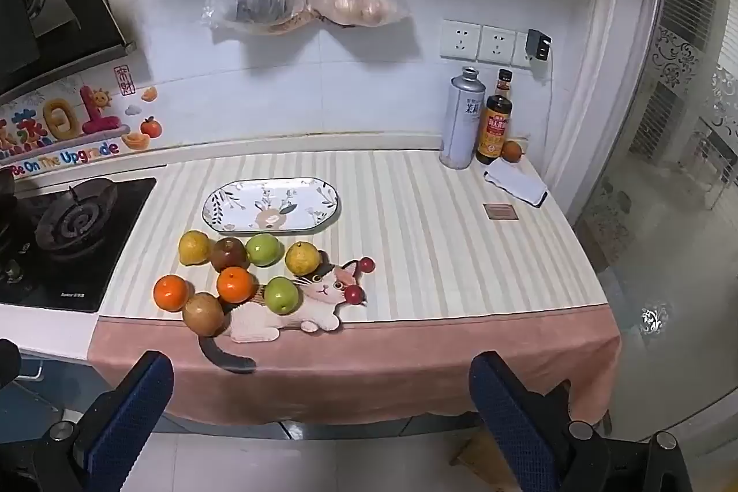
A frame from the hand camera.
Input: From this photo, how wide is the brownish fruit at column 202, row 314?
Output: About 6.5 cm, judging by the image.
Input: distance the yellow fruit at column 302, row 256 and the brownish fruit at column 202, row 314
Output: Best guess: 18.7 cm.
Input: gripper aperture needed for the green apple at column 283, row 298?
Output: Looks like 5.9 cm.
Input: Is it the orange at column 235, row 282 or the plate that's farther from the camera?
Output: The plate is farther.
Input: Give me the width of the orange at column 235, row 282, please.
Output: The orange at column 235, row 282: about 6.4 cm.
